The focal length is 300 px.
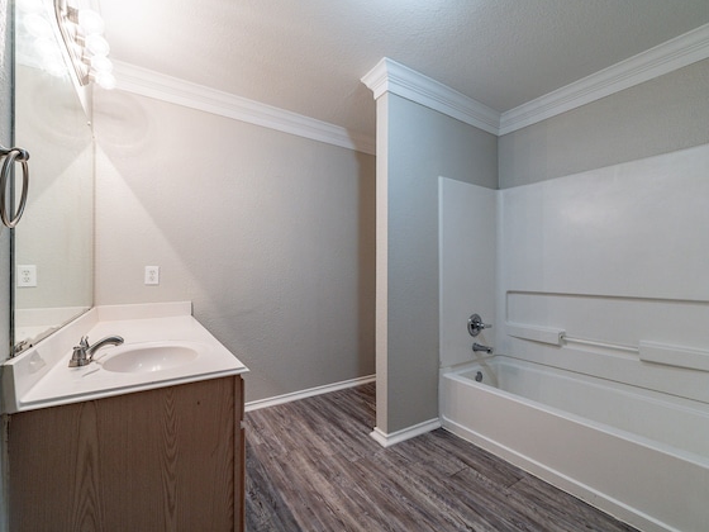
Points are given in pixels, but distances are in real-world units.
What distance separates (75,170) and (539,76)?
2.69 meters

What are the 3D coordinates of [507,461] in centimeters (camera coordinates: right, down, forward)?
(87, 111, 169)

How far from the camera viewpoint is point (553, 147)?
2.15 m

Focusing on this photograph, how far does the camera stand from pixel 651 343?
1.68 m

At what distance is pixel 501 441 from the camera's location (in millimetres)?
1735

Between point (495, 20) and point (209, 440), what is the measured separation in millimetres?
2216

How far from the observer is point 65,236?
1.33m

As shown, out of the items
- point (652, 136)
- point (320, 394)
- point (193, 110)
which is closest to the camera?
point (652, 136)

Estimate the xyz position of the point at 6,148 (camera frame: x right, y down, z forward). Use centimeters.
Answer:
(-83, -28, 76)

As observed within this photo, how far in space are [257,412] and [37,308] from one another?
5.31 ft

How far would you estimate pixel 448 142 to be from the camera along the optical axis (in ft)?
7.12

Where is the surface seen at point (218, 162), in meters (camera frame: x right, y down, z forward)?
(-0.97, -0.74, 2.22)

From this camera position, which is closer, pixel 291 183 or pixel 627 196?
pixel 627 196

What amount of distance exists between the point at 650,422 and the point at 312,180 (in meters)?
2.76

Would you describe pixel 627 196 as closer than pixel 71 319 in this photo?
No

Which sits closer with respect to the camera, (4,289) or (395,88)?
(4,289)

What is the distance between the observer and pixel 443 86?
6.80 feet

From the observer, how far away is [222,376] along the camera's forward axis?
1004 mm

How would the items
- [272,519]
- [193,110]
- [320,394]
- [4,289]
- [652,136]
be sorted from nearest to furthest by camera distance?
[4,289]
[272,519]
[652,136]
[193,110]
[320,394]

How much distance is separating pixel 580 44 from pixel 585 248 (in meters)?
1.19

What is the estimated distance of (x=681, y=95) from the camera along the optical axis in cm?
162

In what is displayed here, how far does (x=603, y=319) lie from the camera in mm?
1879

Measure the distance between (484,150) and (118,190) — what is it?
102 inches
